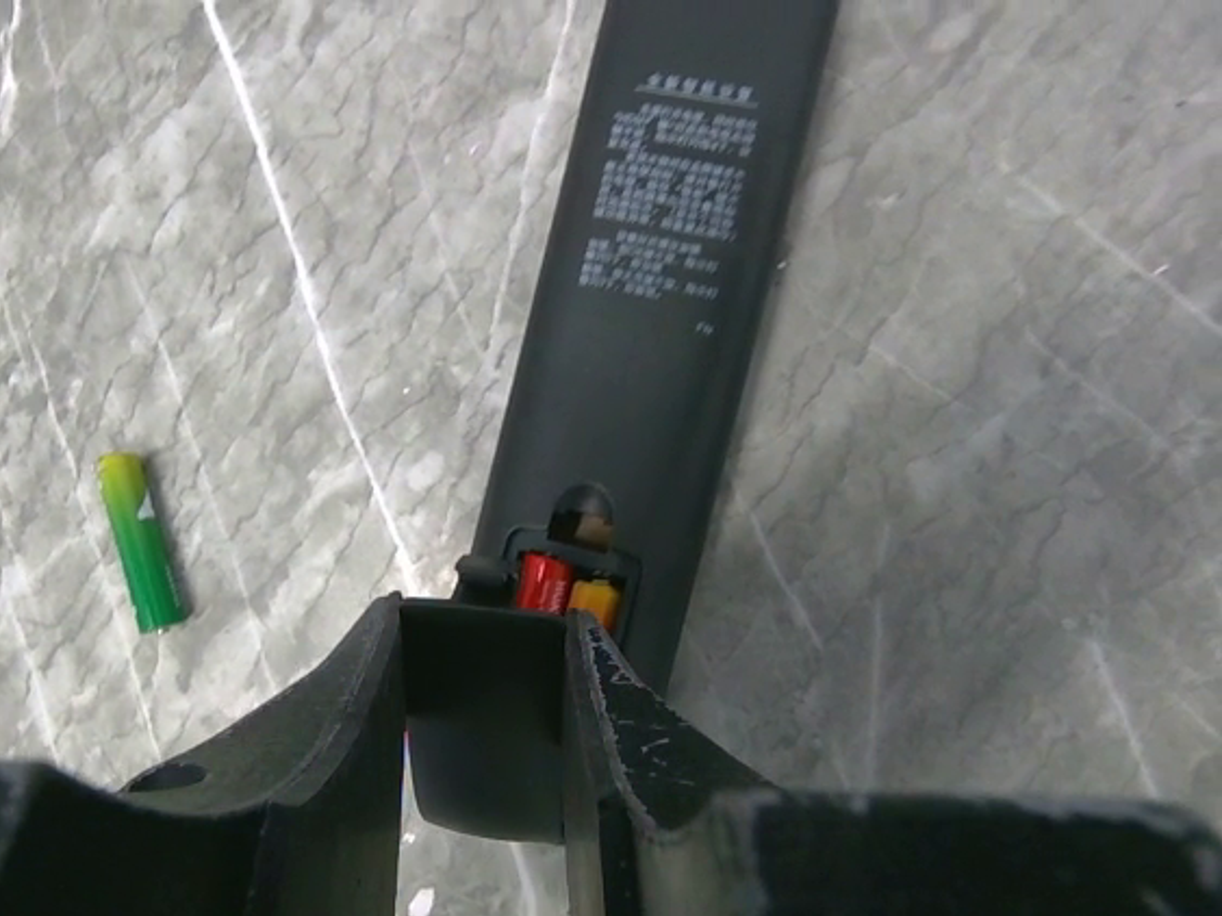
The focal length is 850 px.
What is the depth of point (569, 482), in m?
0.169
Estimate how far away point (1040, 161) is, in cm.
16.8
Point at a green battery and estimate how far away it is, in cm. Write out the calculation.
Pixel: (135, 526)
Edge pixels: (117, 454), (165, 627)
Size in the image = √((165 - 117)² + (627 - 454)²) = 180 px
Physical size ≈ 4.3 cm
Depth = focal length · physical size / size in the image = 850 · 4.3 / 180 = 20.3 cm
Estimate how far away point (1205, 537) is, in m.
0.162
